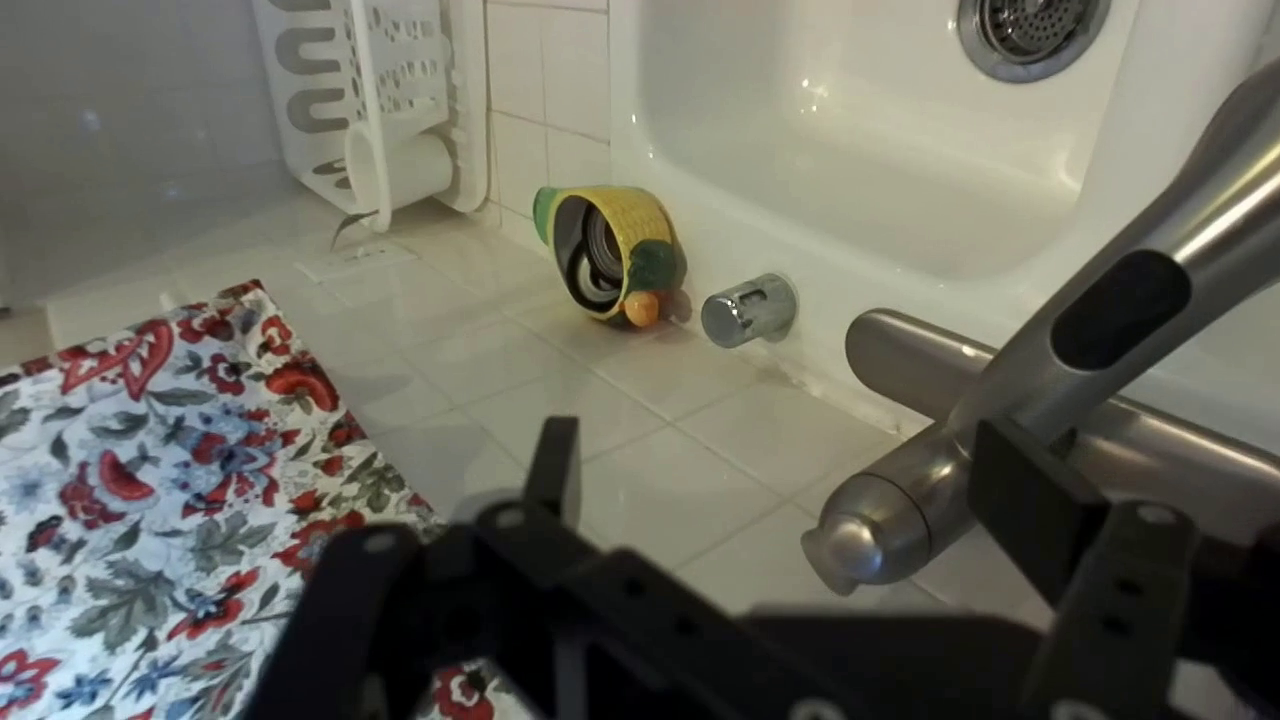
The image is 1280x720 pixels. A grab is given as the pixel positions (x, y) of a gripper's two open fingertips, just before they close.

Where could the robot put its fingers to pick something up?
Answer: [[720, 284], [775, 344]]

